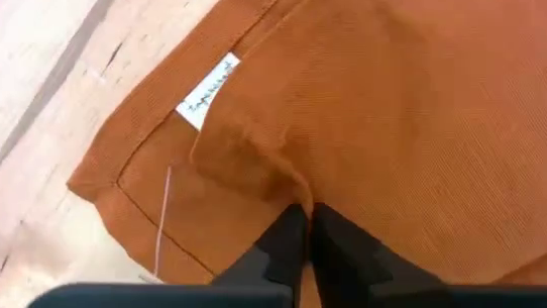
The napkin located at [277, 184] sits 0.11m from the camera.
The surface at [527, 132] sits 0.10m from the camera.
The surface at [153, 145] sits 0.11m from the camera.
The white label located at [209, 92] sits 0.10m from the camera.
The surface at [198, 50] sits 0.10m from the camera.
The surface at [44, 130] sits 0.11m from the camera.
